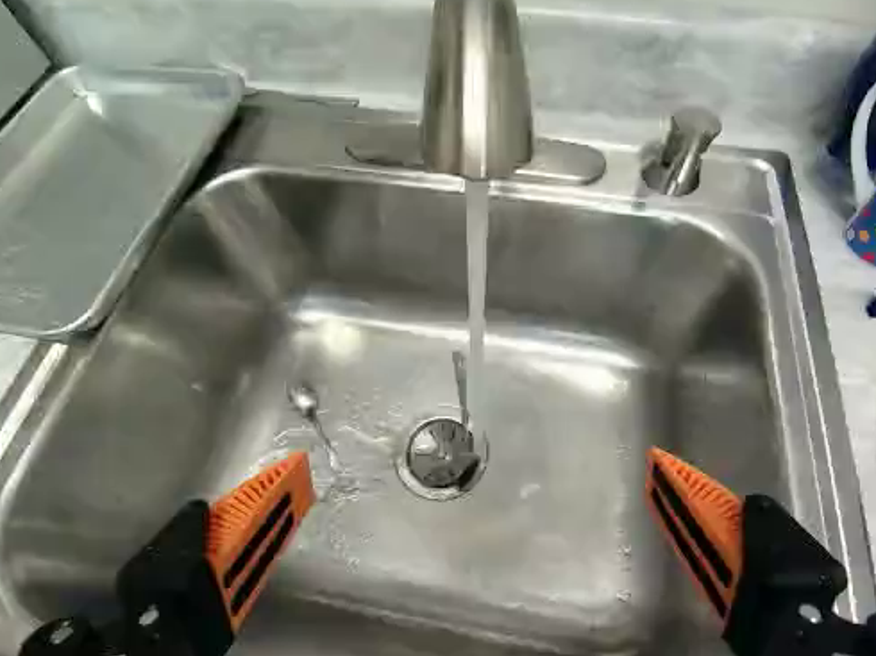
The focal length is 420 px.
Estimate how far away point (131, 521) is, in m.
0.377
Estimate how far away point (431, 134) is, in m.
0.183
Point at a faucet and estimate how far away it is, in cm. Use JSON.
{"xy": [478, 134], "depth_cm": 17.6}
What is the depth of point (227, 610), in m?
0.120
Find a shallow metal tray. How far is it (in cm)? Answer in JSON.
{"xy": [33, 245], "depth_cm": 37.6}
